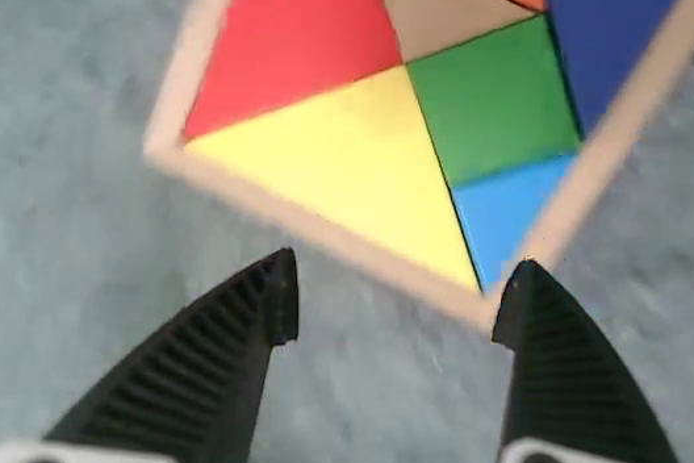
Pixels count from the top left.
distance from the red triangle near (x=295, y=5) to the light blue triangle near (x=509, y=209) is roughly 0.089 meters
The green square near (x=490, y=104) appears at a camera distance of 0.172 meters.
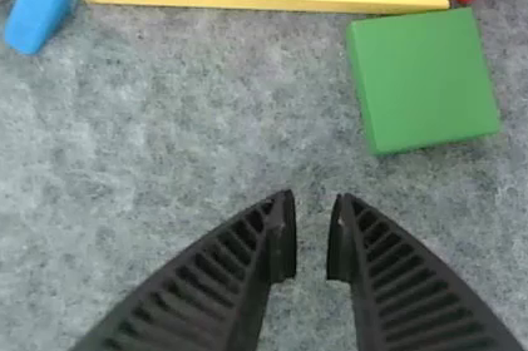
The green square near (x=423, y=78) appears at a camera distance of 0.157 meters.
